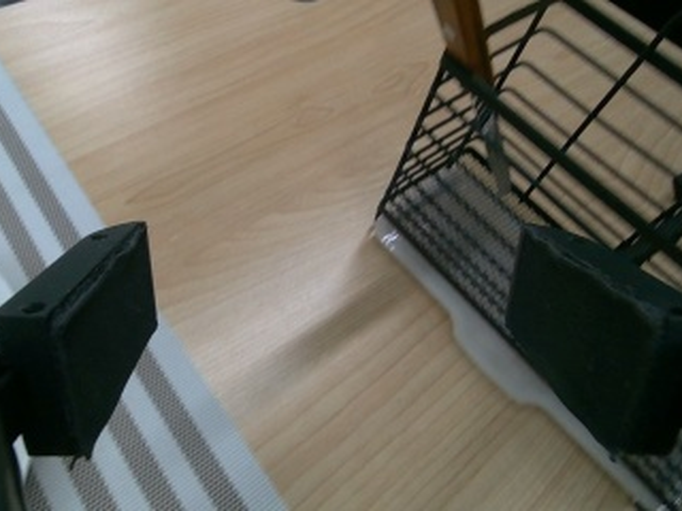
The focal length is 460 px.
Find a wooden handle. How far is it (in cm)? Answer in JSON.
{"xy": [469, 47], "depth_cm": 16.2}
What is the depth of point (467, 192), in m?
0.292
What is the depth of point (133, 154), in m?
0.297
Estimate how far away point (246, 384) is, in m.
0.234
